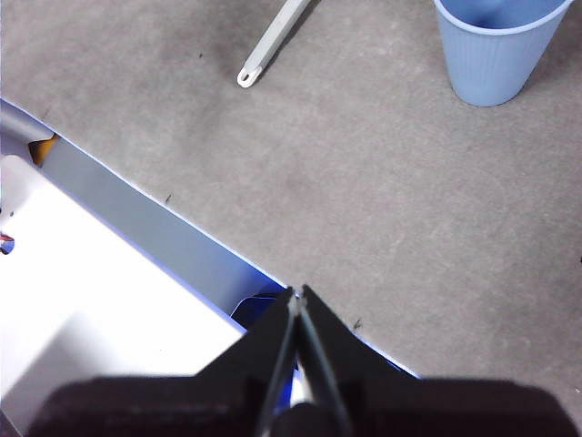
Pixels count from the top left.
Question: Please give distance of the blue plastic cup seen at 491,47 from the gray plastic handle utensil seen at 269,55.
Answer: Roughly 8.3 inches

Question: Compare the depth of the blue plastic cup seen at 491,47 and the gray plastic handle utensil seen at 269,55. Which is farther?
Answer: The gray plastic handle utensil

